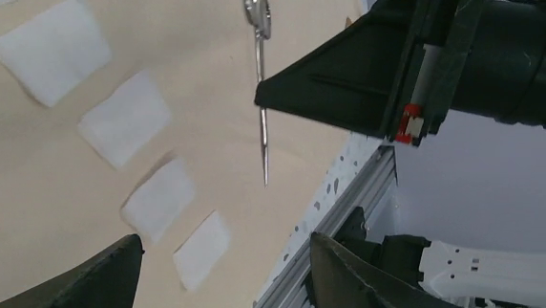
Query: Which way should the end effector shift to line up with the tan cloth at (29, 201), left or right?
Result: left
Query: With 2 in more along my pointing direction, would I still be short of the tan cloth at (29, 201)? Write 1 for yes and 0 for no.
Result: 1
